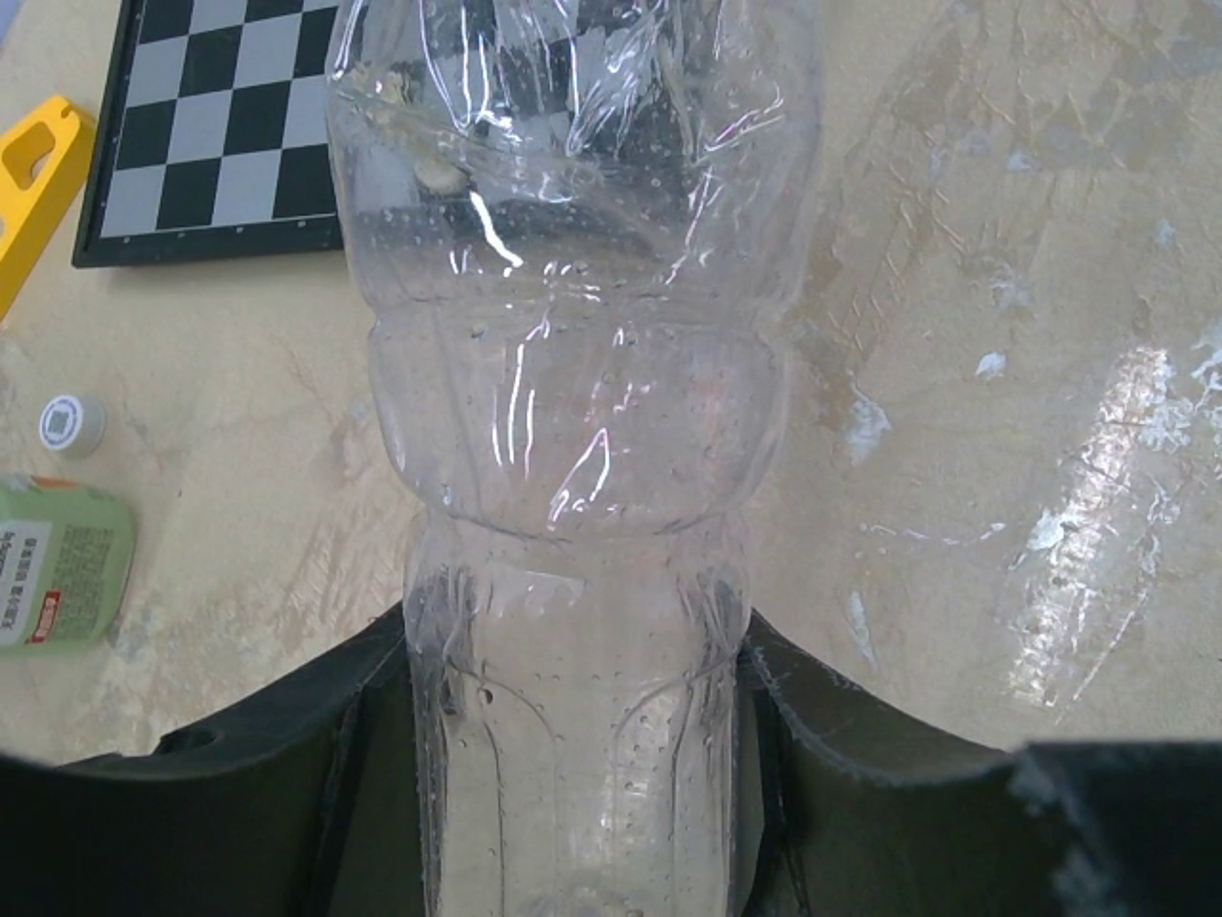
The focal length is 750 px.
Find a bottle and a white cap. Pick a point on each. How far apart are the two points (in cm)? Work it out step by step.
Bottle: at (65, 533), depth ≈ 32.2 cm
White cap: at (73, 419), depth ≈ 36.7 cm
Offset across the image ≈ 6.1 cm
Depth offset = 36.7 − 32.2 = 4.5 cm
Straight-line distance = √(offset across the image² + depth offset²) = √(6.1² + 4.5²) = 7.6 cm
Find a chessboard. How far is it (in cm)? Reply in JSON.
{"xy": [210, 157], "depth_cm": 35.6}
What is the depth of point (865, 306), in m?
0.274
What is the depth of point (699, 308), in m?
0.082
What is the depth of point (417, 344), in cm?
8.5
